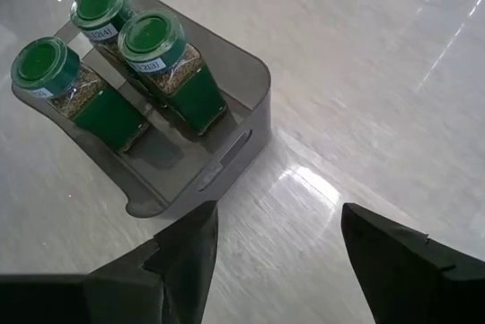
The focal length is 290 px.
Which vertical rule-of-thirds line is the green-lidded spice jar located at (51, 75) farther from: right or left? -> right
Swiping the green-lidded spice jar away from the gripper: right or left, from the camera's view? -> left
